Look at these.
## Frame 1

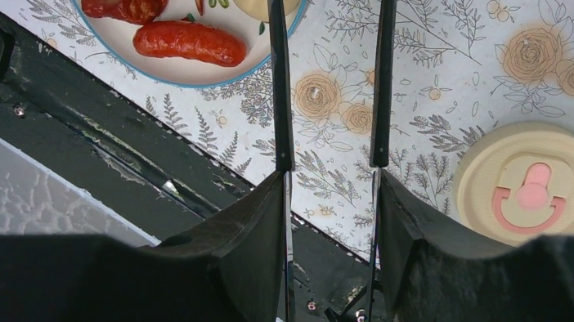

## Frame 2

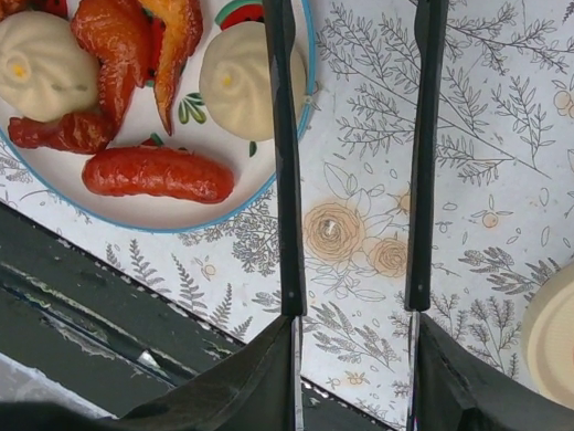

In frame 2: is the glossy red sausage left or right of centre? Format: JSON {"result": "left"}
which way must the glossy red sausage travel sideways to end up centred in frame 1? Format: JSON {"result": "right"}
